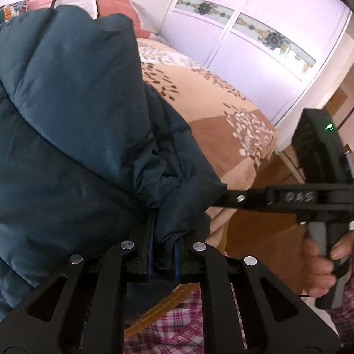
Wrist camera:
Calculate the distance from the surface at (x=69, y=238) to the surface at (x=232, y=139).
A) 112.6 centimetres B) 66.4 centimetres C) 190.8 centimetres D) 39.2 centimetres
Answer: D
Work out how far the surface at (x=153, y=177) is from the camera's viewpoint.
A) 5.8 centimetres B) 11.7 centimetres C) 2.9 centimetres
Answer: B
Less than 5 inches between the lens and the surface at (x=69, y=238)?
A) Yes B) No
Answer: A
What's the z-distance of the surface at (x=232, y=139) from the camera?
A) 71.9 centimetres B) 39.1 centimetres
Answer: B
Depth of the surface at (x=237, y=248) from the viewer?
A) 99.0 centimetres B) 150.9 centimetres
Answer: A
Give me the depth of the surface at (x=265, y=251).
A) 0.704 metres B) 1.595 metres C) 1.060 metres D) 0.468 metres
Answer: C
